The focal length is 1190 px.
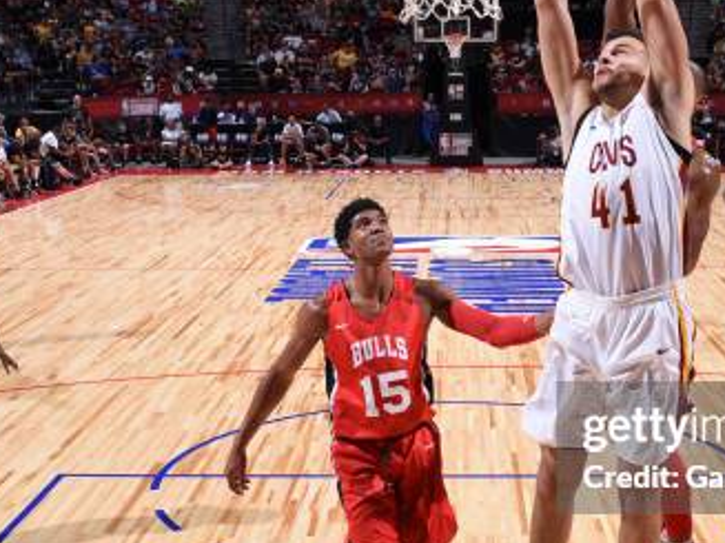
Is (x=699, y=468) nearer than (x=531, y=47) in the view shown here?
Yes

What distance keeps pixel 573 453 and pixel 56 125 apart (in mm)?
22805

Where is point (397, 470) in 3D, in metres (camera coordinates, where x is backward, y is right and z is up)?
(-3.81, 0.11, -0.64)

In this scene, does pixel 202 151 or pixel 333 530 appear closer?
pixel 333 530

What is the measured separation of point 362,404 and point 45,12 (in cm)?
2668

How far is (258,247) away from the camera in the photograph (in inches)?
570

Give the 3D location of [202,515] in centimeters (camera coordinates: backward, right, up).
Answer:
(-588, -78, -120)

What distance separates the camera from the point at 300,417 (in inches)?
297

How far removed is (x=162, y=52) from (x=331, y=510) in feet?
74.2

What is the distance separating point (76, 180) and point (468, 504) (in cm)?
1756

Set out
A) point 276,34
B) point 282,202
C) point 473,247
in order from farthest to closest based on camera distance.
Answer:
point 276,34
point 282,202
point 473,247

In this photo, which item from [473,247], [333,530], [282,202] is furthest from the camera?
[282,202]

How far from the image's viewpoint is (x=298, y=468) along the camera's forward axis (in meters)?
6.54

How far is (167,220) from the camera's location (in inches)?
670

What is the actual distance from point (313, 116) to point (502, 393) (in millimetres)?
17664

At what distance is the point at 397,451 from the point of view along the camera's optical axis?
151 inches

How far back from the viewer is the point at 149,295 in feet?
38.2

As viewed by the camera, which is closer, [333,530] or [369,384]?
[369,384]

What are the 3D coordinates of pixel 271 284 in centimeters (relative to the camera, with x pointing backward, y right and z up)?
(-1202, -91, -13)

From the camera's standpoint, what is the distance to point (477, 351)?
9.26 m

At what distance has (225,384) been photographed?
8292mm

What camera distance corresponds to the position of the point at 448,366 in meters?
8.76

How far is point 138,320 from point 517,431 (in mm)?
4529
